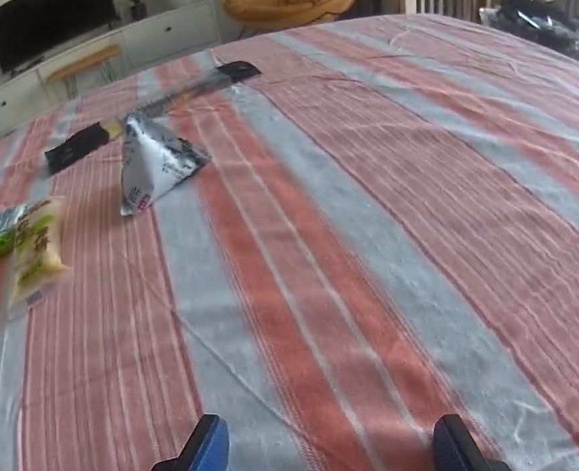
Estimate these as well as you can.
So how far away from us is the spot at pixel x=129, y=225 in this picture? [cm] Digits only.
22.5
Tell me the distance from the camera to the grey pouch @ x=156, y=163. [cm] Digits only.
22.7
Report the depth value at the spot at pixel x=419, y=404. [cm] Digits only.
11.8
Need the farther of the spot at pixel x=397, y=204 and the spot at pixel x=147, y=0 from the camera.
spot at pixel x=147, y=0
